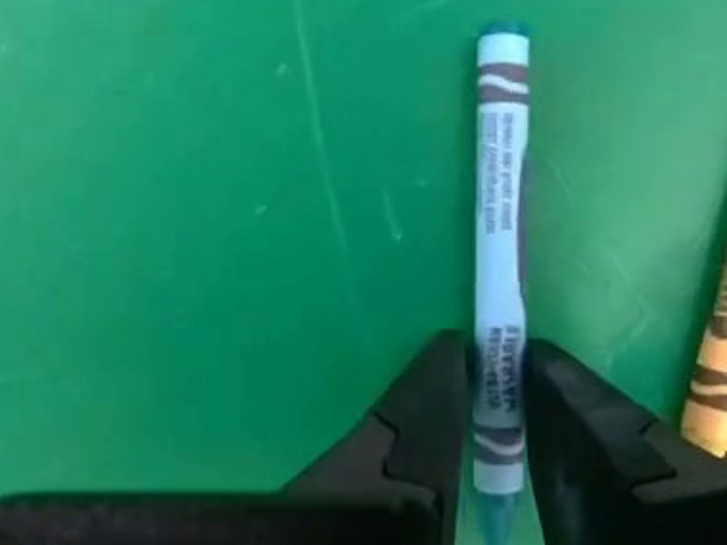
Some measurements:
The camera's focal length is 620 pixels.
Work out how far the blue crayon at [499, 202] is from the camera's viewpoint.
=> 10.1cm.
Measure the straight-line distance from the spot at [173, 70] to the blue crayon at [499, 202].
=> 6.0cm.
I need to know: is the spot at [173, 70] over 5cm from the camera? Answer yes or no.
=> Yes.
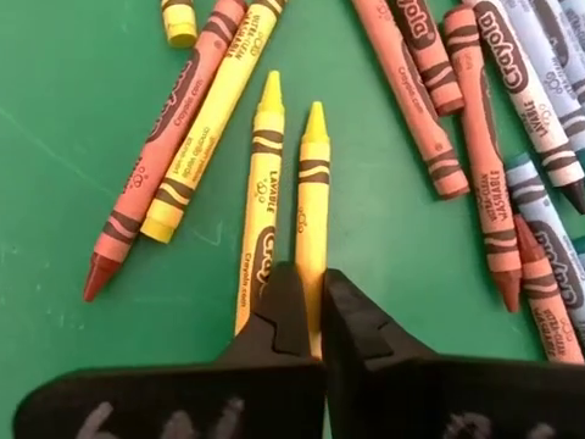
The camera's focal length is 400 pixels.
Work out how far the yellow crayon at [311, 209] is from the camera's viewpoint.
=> 10.9cm.
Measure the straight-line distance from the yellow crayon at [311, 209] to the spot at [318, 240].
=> 0.9cm.
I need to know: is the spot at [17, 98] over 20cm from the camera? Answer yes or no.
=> No.
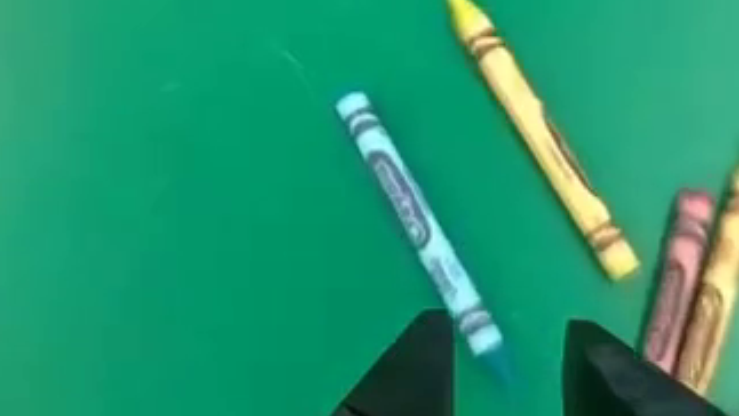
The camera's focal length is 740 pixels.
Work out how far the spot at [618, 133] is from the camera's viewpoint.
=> 20.0cm.
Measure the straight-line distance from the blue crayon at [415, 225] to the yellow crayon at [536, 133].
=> 4.1cm.
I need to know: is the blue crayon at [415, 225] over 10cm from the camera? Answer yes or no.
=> Yes.
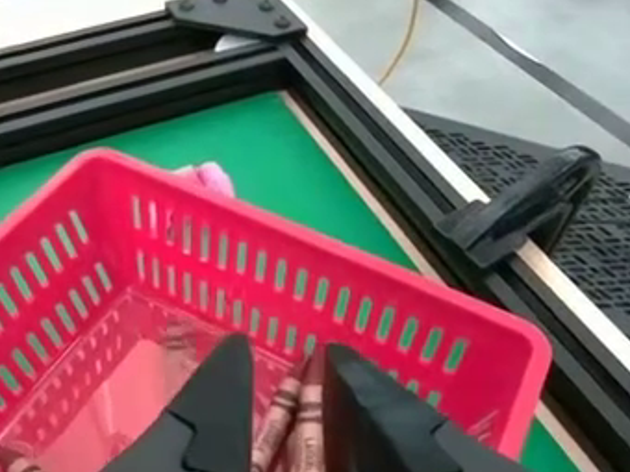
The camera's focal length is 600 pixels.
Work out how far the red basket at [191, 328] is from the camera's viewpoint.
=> 21.4cm.
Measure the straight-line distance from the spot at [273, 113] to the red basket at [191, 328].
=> 13.5cm.
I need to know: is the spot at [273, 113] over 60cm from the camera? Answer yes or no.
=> No.
